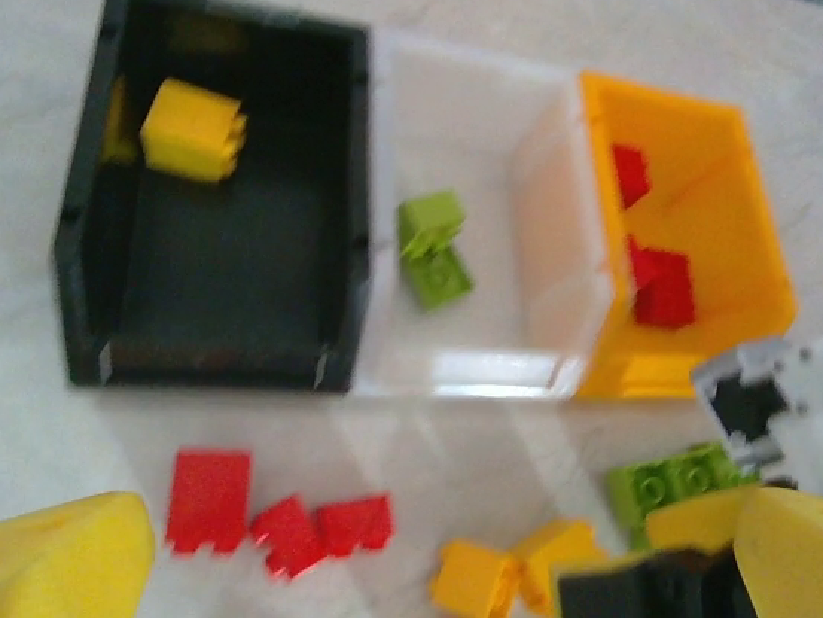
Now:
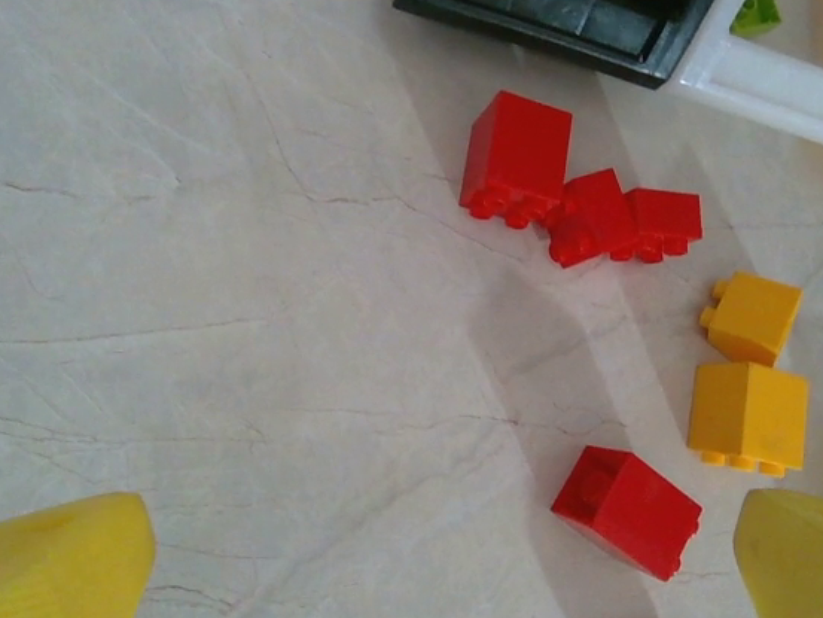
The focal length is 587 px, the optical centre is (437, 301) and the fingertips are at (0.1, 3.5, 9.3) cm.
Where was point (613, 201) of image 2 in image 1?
[298, 525]
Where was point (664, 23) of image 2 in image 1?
[325, 353]
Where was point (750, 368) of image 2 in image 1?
out of view
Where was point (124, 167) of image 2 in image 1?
out of view
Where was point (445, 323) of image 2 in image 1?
out of view
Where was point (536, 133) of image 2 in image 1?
[213, 481]
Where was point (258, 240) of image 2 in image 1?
out of view
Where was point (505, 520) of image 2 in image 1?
out of view
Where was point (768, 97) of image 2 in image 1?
[448, 380]
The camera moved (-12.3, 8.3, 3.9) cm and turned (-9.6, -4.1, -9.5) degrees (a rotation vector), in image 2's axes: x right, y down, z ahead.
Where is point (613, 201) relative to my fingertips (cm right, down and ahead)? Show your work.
In image 1: (298, 525)
Lens distortion: small
Without the rotation = (298, 525) rotated by (9.6, 4.1, 9.5) degrees = (322, 395)
Parallax in x = 322 − 613 = -291 px
Pixels from centre = 322 − 437 = -115 px
Depth = (focal length × move right − pixels from centre × move ahead) / parallax = (587 × (-12.3) − (-115) × 3.9) / (-291) = (-7220.1 − (-448.5)) / (-291) = -6771.6 / (-291) = 23.3 cm
Right of the camera = (x − centre x) × depth / focal length = (613 − 437) × 23.3 / 587 = 7.0 cm
Down from the camera = (y − centre y) × depth / focal length = (201 − 301) × 23.3 / 587 = -4.0 cm
From the fingertips = (right, down, depth) − fingertips = (7.0, -4.0, 23.3) − (0.1, 3.5, 9.3) = (6.9, -7.5, 14.0) cm
Between the fingers? no
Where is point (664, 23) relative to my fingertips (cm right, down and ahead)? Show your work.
In image 1: (325, 353)
Lens distortion: small
Without the rotation = (325, 353) rotated by (9.6, 4.1, 9.5) degrees = (369, 239)
Parallax in x = 369 − 664 = -295 px
Pixels from centre = 369 − 437 = -68 px
Depth = (focal length × move right − pixels from centre × move ahead) / parallax = (587 × (-12.3) − (-68) × 3.9) / (-295) = (-7220.1 − (-265.2)) / (-295) = -6954.9 / (-295) = 23.6 cm
Right of the camera = (x − centre x) × depth / focal length = (664 − 437) × 23.6 / 587 = 9.1 cm
Down from the camera = (y − centre y) × depth / focal length = (23 − 301) × 23.6 / 587 = -11.2 cm
From the fingertips = (right, down, depth) − fingertips = (9.1, -11.2, 23.6) − (0.1, 3.5, 9.3) = (9.0, -14.7, 14.3) cm
Between the fingers? no
